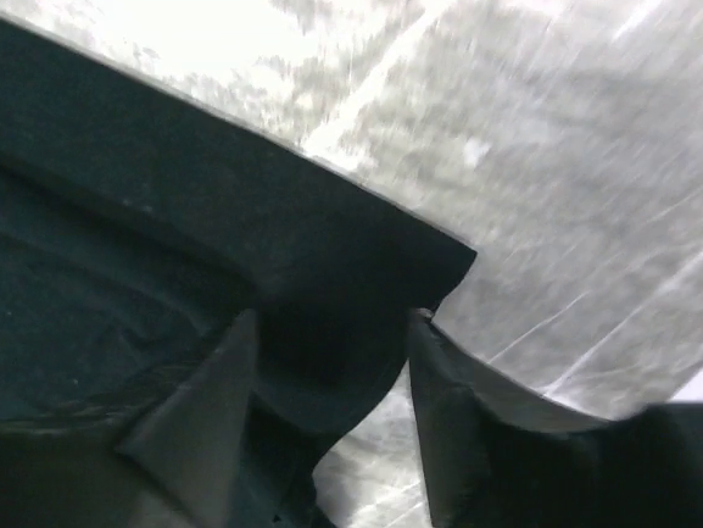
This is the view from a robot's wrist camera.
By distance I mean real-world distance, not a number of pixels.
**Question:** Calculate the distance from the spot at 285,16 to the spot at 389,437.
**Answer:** About 149 millimeters.

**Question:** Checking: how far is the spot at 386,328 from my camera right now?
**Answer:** About 164 millimeters.

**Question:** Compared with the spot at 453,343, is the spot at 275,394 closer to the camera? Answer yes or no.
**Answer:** No.

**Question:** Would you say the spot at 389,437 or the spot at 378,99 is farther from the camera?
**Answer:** The spot at 389,437.

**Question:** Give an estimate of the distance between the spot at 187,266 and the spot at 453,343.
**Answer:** About 93 millimeters.

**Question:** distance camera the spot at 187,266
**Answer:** About 159 millimeters.

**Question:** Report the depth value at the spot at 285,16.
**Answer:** About 131 millimeters.

